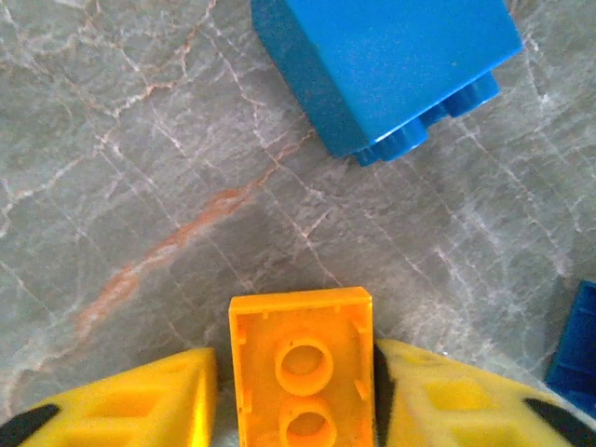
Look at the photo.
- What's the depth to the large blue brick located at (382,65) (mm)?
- Its depth is about 60 millimetres.
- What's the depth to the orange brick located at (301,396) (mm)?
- Its depth is about 84 millimetres.
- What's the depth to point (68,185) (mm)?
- Its depth is about 87 millimetres.
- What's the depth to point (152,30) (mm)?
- Its depth is about 85 millimetres.
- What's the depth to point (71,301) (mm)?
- Its depth is about 89 millimetres.
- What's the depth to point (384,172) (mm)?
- Its depth is about 93 millimetres.
